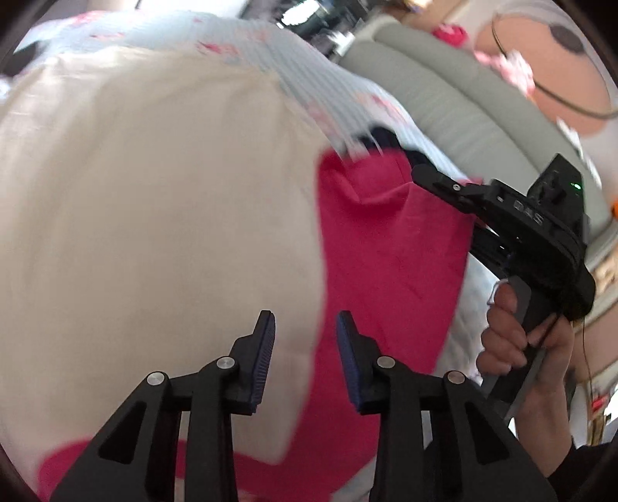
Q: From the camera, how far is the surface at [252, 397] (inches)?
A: 2.7 in.
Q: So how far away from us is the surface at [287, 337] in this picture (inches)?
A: 6.2 in.
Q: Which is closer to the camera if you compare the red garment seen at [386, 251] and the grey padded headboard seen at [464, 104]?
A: The red garment.
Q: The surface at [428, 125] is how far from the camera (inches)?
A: 28.8 in.
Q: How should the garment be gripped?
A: Pinch the fabric gently at an edge and move it slowly so it doesn't bunch up or slip.
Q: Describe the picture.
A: A cream and red garment lies on a pale floral bed cover while a hand-held black gripper holds part of the red fabric, with a padded headboard behind.
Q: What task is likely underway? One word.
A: Folding
